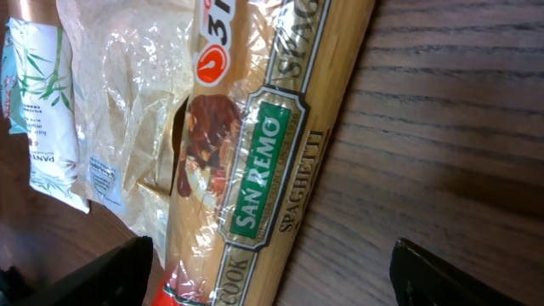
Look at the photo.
<question>Where should a robot be, left or right of the teal packet located at x=14, y=106, to pull it away from the side edge of the picture it's nearest?
A: left
B: right</question>
<answer>B</answer>
<question>Cutting away the image from the top down, is the long packet located at x=40, y=38 gone before the teal packet located at x=14, y=106?
A: no
B: yes</question>
<answer>B</answer>
